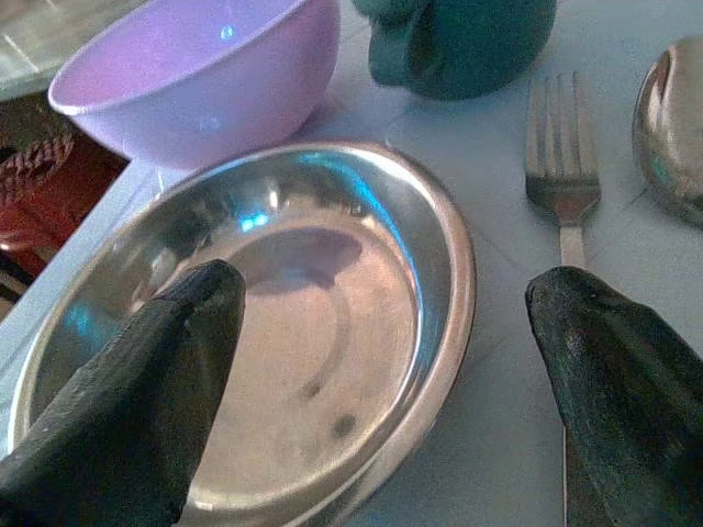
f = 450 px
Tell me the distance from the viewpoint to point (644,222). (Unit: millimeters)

Looking through the camera, point (644,222) is about 130mm away.

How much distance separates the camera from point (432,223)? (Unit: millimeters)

The z-distance from the camera to point (432,223) is 126mm.

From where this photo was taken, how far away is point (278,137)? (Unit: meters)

Point (278,137) sits 0.199m from the camera.

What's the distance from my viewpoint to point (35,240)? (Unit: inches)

Along the camera's viewing axis, point (35,240) is 38.9in out.

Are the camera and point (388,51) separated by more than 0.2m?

No.

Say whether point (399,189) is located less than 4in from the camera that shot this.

No.

